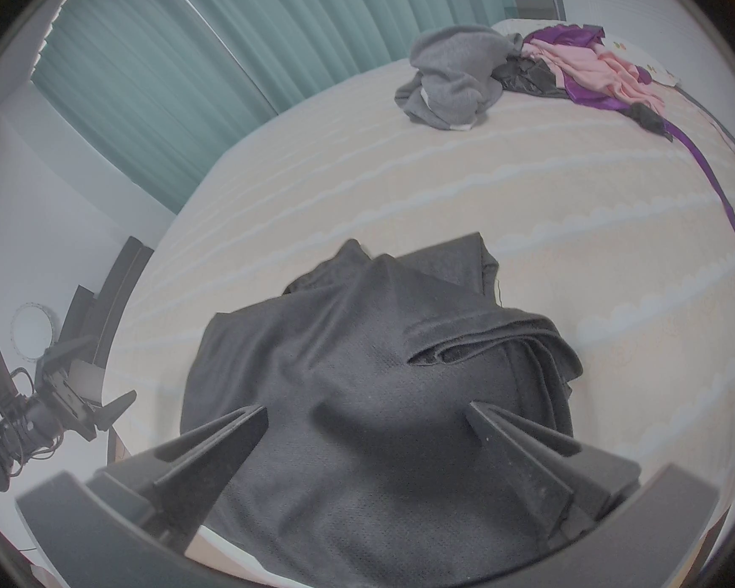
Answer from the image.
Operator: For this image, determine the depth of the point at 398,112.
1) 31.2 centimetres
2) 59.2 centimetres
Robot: 1
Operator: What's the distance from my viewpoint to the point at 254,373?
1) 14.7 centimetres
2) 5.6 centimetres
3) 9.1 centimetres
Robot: 1
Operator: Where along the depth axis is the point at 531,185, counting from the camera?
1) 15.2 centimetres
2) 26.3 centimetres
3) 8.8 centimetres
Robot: 1
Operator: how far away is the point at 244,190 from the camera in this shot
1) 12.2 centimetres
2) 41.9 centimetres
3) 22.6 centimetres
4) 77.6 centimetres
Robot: 2
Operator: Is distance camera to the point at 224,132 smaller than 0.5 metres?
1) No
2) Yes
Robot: 1
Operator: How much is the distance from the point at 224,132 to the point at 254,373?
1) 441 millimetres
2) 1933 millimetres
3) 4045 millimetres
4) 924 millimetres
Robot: 2
